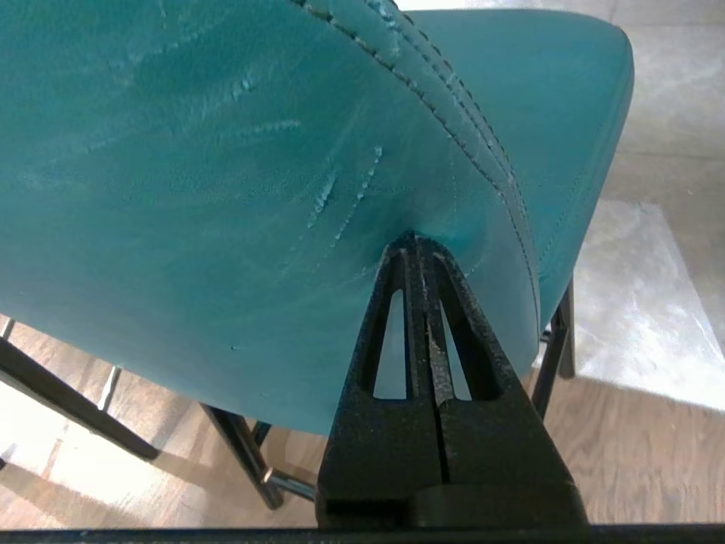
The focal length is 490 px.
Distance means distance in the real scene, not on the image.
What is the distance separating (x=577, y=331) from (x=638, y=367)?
0.362 ft

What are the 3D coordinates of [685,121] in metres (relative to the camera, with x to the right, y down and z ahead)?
(0.742, -0.346, 1.101)

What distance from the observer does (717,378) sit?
2.454 feet

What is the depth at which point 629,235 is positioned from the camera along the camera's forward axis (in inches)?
37.46

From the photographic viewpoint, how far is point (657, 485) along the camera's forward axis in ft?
2.22

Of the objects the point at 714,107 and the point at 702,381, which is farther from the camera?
the point at 714,107

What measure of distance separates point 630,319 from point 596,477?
0.940ft

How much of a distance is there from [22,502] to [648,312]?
3.890ft

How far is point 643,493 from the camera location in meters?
0.68

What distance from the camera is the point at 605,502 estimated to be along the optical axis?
2.229 feet

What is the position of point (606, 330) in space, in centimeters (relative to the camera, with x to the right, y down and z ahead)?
(42.6, 10.3, 84.0)

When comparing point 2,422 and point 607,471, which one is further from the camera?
point 2,422

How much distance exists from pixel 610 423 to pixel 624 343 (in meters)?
0.15

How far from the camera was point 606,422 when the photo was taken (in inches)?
29.28

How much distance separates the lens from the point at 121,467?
905 mm

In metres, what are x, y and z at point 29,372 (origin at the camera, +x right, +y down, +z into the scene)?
(-0.470, 0.142, 0.699)

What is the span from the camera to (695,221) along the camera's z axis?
93.4cm

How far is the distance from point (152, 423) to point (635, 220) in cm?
102.9

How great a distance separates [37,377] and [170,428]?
28.0 cm

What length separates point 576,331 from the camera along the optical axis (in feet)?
2.79

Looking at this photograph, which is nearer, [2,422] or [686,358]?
[686,358]
